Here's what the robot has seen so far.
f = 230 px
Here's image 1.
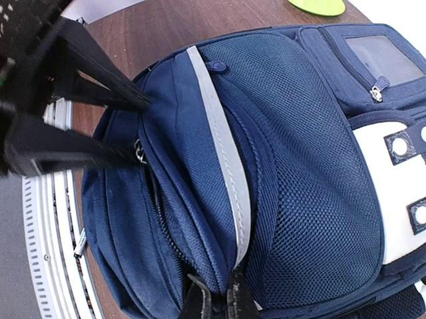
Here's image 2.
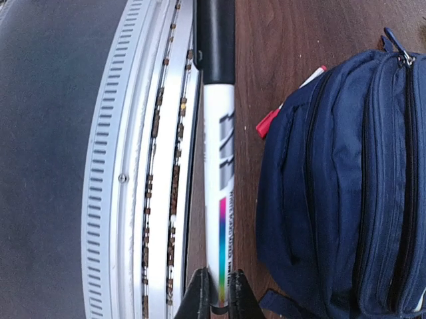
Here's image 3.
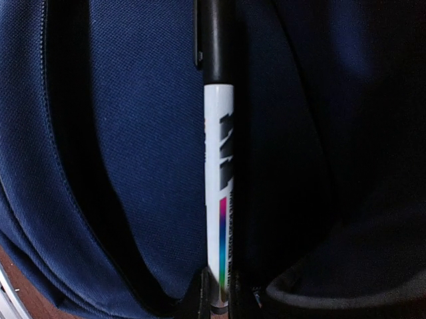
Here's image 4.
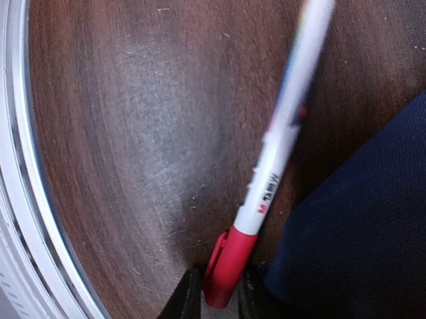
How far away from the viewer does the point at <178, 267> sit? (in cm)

9.5

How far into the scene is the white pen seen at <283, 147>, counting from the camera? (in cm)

7.7

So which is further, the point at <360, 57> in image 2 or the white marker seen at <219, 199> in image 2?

point at <360, 57> in image 2

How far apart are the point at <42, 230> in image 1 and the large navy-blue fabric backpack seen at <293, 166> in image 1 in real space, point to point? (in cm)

37.5

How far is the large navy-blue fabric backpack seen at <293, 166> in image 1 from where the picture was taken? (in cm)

13.0

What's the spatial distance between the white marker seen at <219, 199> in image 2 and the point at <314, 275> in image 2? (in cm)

14.1

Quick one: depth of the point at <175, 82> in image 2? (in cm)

26.6

